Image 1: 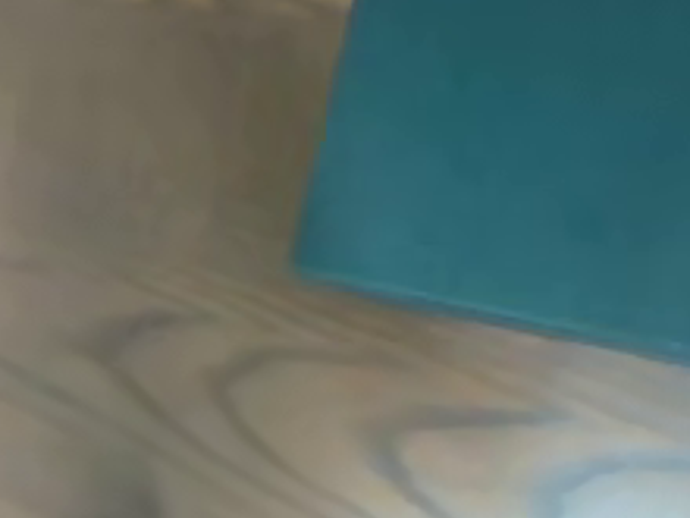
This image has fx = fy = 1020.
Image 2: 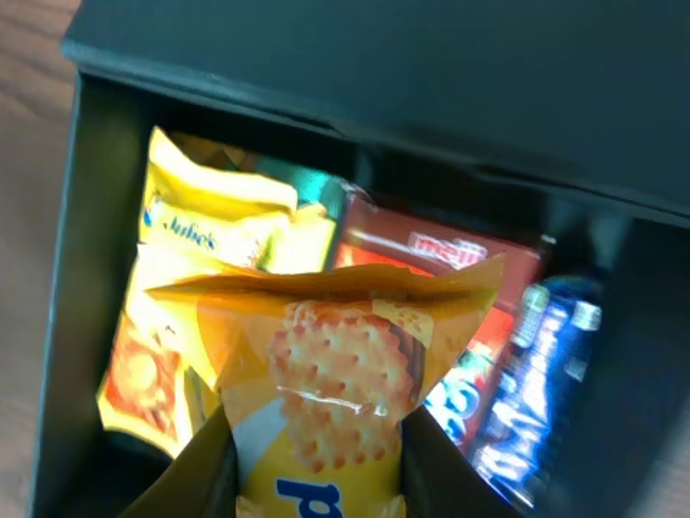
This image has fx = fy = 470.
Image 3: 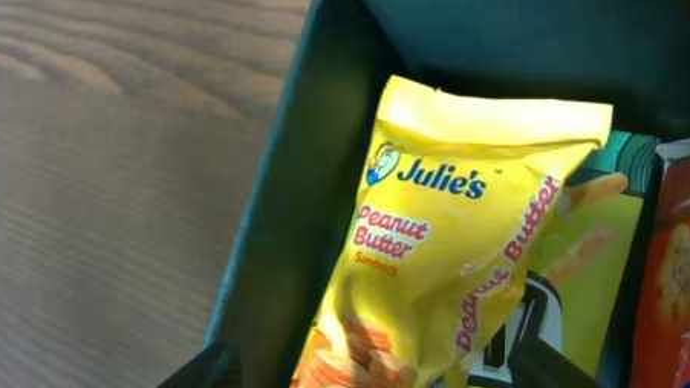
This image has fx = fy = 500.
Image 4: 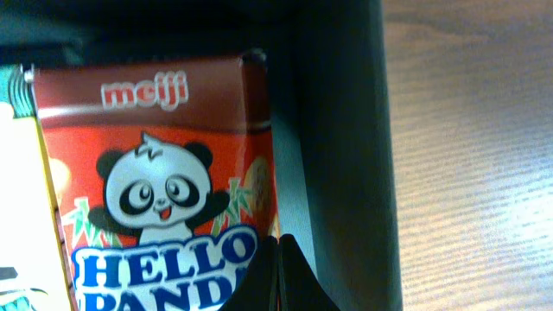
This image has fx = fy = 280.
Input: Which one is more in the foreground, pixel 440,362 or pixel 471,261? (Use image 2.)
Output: pixel 440,362
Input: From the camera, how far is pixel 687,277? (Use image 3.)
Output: 4.1 inches
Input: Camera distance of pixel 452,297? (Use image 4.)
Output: 6.6 inches
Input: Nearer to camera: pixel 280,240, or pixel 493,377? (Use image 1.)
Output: pixel 493,377
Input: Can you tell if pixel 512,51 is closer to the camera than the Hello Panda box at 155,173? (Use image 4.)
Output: no
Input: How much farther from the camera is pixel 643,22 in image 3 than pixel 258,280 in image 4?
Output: 1.4 inches
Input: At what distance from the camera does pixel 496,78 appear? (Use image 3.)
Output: 5.7 inches
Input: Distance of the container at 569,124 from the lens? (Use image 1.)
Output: 16.2 inches
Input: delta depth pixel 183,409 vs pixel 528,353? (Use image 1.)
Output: 4.4 inches
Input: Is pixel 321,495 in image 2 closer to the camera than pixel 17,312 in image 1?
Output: yes
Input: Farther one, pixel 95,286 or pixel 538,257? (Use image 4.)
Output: pixel 538,257
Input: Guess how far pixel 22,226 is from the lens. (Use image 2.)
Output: 9.0 inches
